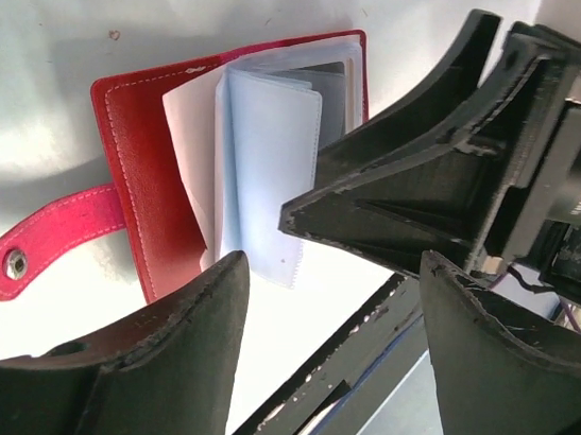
Measured in 3D, the distance from pixel (250, 163) to pixel (387, 96) is 5.3 inches.
The range from the camera to pixel (54, 213) is 7.3 inches.
Pixel (161, 188) is at a depth of 7.7 inches.
Between pixel (54, 213) and pixel (291, 58), the distance is 5.0 inches.
Measured from the camera, pixel (410, 124) is 8.5 inches away.
Of the two, pixel (101, 29) and pixel (250, 163), the one nearest the camera is pixel (101, 29).
The image puts pixel (387, 96) at a depth of 11.7 inches.
